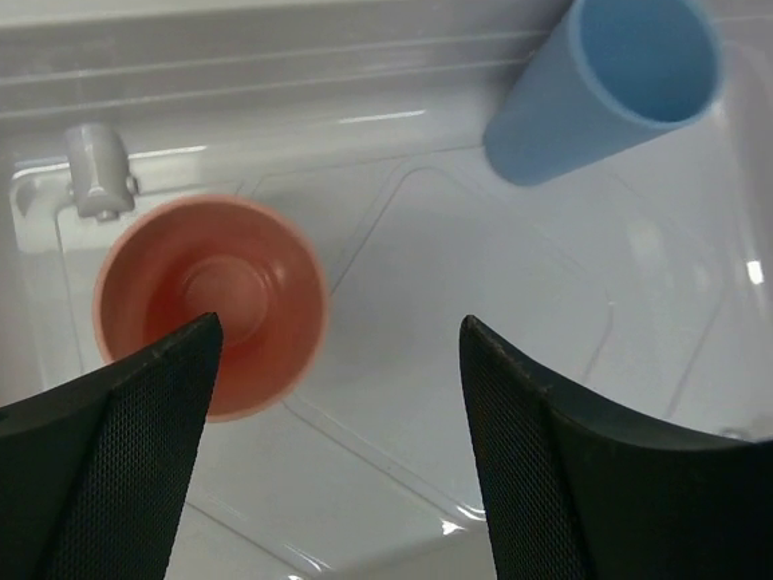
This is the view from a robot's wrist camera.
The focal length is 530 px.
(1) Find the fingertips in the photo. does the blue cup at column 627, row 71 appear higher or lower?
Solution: higher
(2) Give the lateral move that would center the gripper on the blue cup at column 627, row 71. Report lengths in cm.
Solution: 16.1 to the right
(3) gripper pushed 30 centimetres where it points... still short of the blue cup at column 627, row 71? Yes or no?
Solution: no
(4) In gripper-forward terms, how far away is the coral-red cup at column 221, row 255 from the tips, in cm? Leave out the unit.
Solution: 11.8
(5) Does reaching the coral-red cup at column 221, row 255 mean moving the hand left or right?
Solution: left
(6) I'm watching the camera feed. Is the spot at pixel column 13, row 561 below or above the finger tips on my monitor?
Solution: below
